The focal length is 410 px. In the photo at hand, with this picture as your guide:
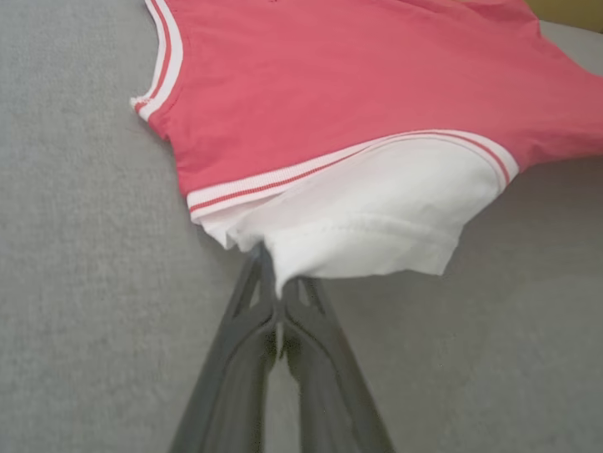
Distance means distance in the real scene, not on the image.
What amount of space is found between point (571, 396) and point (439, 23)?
0.991 ft

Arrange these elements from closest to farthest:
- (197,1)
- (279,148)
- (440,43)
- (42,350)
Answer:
(42,350)
(279,148)
(197,1)
(440,43)

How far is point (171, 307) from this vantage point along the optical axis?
0.563 ft

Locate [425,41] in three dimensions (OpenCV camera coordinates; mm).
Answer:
(101, -152, 336)

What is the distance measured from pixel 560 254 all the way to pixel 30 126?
0.313 metres

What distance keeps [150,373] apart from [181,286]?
38mm

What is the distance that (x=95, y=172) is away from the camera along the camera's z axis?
195 mm

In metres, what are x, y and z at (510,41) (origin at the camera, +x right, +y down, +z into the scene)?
(0.194, -0.173, 0.384)

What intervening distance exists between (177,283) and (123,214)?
0.141ft

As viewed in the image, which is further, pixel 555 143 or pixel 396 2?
pixel 396 2

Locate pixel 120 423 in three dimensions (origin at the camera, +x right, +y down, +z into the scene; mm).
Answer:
(-67, 72, 146)

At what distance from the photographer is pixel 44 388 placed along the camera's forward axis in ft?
0.471

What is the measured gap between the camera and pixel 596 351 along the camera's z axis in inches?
9.23

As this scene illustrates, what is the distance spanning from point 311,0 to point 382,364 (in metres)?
0.300

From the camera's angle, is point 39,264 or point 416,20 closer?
point 39,264

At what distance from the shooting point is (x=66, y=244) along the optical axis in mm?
172

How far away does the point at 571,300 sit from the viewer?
0.244 meters

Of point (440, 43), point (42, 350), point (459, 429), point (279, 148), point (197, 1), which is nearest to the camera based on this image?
point (42, 350)

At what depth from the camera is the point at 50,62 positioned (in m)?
0.229

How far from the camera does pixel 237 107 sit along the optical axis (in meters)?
0.233

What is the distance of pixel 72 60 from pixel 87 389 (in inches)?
7.58

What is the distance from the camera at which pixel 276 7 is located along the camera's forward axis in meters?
0.318
